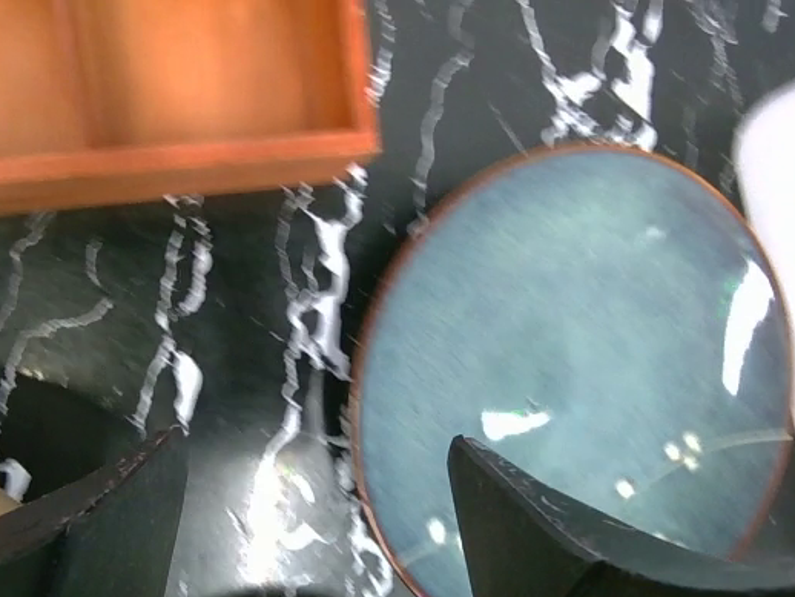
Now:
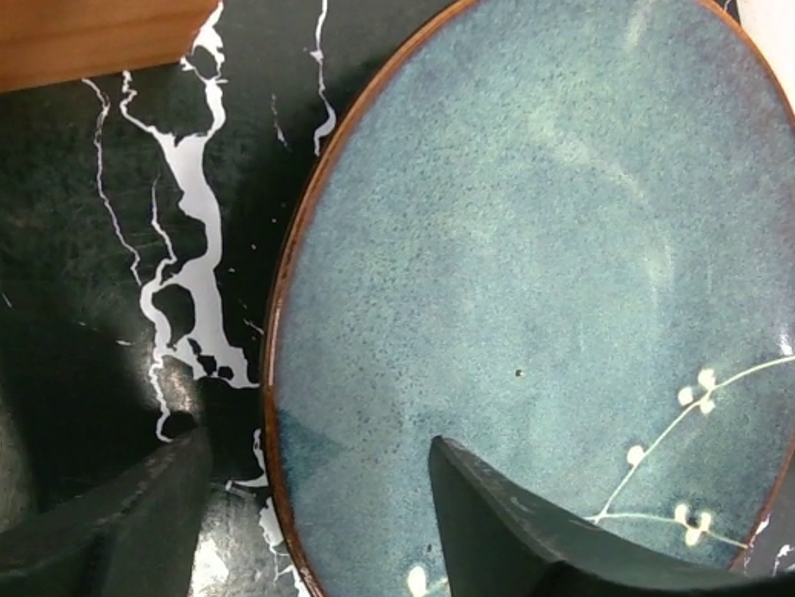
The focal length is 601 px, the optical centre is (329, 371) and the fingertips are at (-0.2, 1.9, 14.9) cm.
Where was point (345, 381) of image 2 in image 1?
[409, 383]
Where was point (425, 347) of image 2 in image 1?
[465, 374]
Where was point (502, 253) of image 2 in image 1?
[528, 320]
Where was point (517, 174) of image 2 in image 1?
[544, 269]
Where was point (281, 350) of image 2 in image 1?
[369, 355]
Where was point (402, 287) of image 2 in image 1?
[454, 331]
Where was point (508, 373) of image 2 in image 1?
[524, 403]
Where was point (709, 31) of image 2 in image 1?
[695, 193]
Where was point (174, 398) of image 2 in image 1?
[302, 377]
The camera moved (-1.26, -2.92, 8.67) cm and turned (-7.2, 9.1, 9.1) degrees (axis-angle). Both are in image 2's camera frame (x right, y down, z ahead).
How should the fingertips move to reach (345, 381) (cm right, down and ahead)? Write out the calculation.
Same point in image 1: (409, 383)
Lens distortion: small
Corrected for the turn = (409, 383) rotated by (7.2, -9.1, -9.1) degrees = (308, 302)
Parallax in y = 302 - 381 = -79 px
Pixels from centre = 302 - 371 = -69 px
Depth = (focal length × move down - pixels from centre × move ahead) / parallax = (601 × (-2.92) - (-69) × 8.67) / (-79) = (-1754.92 - (-598.23)) / (-79) = -1156.69 / (-79) = 14.6 cm
Right of the camera = (x - centre x) × depth / focal length = (345 - 329) × 14.6 / 601 = 0.4 cm
Down from the camera = (y - centre y) × depth / focal length = (381 - 371) × 14.6 / 601 = 0.2 cm
Offset = (right, down, depth) - fingertips = (0.4, 0.2, 14.6) - (-0.2, 1.9, 14.9) = (0.6, -1.7, -0.3) cm
Would the fingertips close on that exact spot? maybe
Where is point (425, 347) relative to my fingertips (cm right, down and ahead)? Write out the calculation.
Same point in image 1: (465, 374)
Lens distortion: small
Corrected for the turn = (465, 374) rotated by (7.2, -9.1, -9.1) degrees = (361, 285)
Parallax in x = 361 - 425 = -64 px
Pixels from centre = 361 - 329 = 32 px
Depth = (focal length × move right - pixels from centre × move ahead) / parallax = (601 × (-1.26) - 32 × 8.67) / (-64) = (-757.26 - 277.44) / (-64) = -1034.7 / (-64) = 16.2 cm
Right of the camera = (x - centre x) × depth / focal length = (425 - 329) × 16.2 / 601 = 2.6 cm
Down from the camera = (y - centre y) × depth / focal length = (347 - 371) × 16.2 / 601 = -0.6 cm
Offset = (right, down, depth) - fingertips = (2.6, -0.6, 16.2) - (-0.2, 1.9, 14.9) = (2.8, -2.5, 1.3) cm
Would the fingertips close on that exact spot? no
